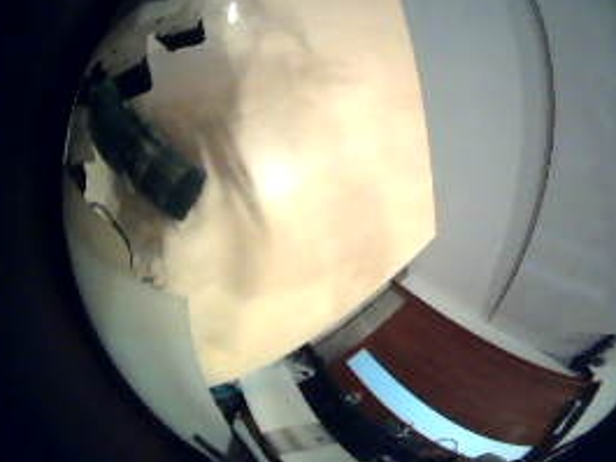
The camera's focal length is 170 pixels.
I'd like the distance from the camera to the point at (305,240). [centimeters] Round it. 16 centimeters.
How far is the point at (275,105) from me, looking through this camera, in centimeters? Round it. 11 centimeters.
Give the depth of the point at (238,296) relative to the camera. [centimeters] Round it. 16 centimeters.
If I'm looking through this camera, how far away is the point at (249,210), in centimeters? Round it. 13 centimeters.
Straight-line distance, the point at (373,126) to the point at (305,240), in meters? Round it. 0.12 meters.
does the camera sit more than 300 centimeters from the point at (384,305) No.
